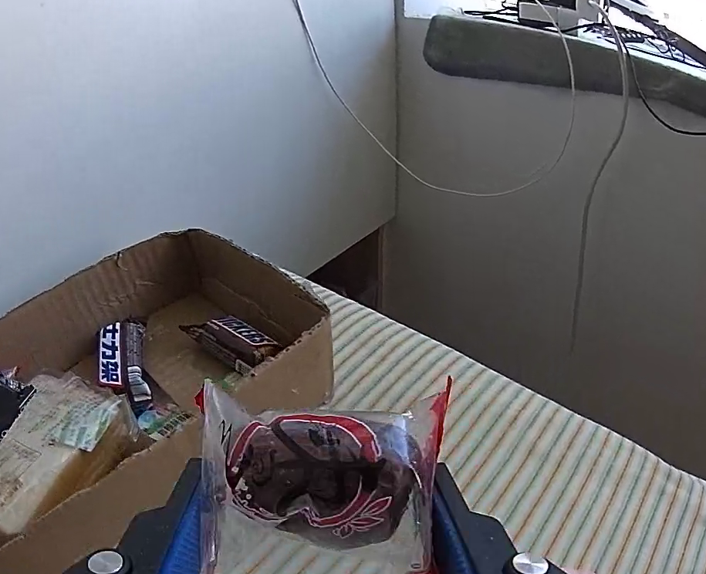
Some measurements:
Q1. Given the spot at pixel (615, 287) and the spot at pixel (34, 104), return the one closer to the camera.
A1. The spot at pixel (34, 104)

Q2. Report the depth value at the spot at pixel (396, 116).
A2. 65.0cm

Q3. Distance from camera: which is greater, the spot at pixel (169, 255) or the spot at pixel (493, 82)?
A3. The spot at pixel (493, 82)

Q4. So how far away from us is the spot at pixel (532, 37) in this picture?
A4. 47.4cm

